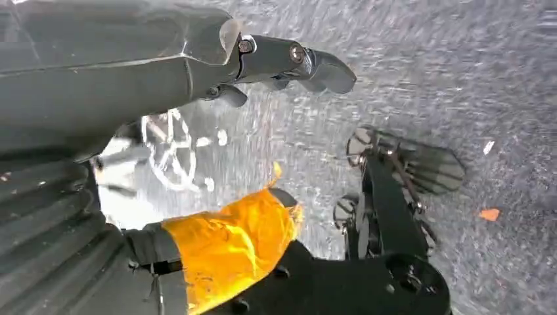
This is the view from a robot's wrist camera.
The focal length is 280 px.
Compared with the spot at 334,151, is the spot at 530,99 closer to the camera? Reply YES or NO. YES
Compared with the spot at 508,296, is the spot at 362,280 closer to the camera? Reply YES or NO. YES
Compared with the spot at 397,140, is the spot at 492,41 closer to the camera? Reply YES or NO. YES
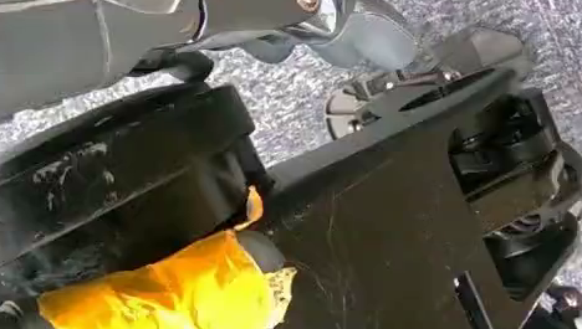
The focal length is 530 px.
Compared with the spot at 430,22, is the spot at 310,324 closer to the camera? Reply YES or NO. YES
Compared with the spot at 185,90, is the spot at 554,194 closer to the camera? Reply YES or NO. NO
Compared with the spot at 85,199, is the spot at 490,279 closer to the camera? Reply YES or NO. NO
